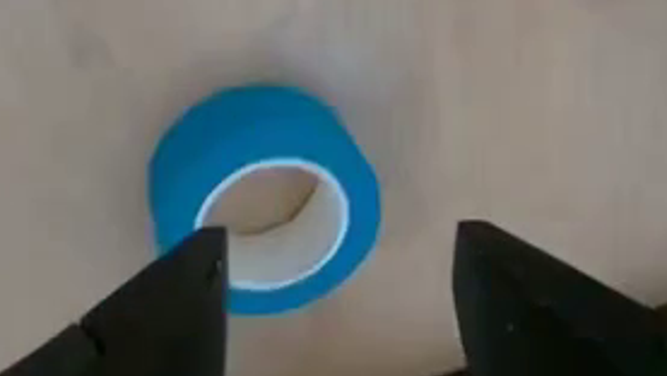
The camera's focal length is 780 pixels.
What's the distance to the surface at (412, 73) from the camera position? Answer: 226 mm
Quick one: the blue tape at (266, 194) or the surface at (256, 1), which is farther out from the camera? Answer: The blue tape at (266, 194)
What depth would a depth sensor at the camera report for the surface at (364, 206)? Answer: 216 mm
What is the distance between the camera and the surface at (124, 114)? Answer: 207 mm
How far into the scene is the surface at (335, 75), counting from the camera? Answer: 219 mm
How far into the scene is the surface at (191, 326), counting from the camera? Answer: 77 mm
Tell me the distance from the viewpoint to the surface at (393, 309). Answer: 272 mm
